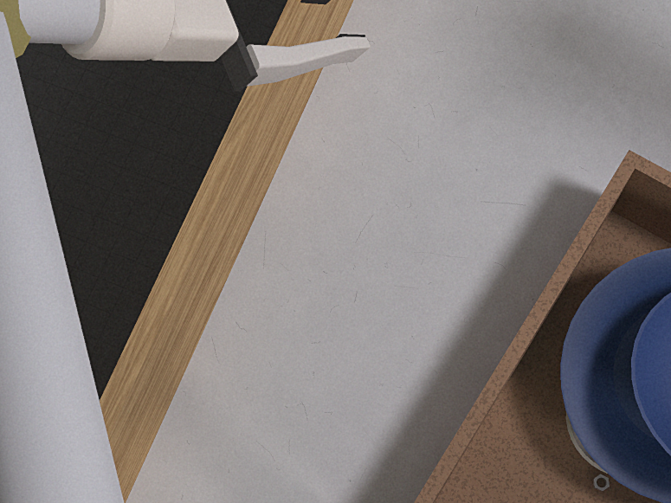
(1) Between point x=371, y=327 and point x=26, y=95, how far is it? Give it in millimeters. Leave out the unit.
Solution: 1357
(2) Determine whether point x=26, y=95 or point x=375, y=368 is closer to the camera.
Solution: point x=375, y=368
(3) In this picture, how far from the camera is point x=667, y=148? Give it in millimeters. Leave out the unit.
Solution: 1034
